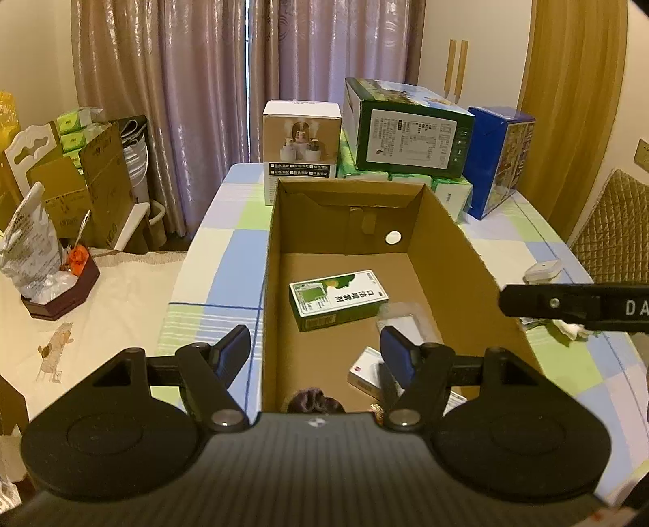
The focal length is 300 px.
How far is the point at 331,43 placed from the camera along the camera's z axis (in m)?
1.146

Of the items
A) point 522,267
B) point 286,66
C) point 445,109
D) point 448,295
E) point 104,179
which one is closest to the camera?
point 448,295

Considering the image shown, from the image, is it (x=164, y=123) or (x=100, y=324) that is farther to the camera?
(x=164, y=123)

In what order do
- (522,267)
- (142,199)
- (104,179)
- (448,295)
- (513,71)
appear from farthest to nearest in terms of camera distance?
(142,199) > (104,179) > (513,71) > (522,267) > (448,295)

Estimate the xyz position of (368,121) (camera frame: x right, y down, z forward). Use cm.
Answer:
(8.3, -21.7, 44.6)

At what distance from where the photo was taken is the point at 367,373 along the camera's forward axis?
0.294 m

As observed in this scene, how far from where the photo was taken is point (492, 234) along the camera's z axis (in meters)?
0.550

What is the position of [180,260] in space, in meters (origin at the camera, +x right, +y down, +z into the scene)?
(-0.408, 0.008, 0.845)

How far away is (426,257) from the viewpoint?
16.28 inches

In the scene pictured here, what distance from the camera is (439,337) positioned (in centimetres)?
36.0

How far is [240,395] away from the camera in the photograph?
0.292 meters

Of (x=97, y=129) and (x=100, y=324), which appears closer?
(x=100, y=324)

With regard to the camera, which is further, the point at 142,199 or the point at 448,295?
the point at 142,199

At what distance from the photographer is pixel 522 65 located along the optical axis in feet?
1.796

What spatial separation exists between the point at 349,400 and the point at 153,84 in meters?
1.543

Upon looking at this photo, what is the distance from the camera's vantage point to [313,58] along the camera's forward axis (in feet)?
3.973

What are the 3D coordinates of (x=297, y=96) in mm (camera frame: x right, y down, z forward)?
(-94, -784, 1326)

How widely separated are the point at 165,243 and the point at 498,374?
1763 mm

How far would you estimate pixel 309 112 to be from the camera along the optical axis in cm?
47.9

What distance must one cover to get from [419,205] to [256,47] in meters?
1.195

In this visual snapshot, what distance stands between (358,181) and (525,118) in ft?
1.620

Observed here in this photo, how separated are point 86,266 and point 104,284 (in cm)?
8.2

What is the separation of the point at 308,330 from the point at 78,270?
784 mm
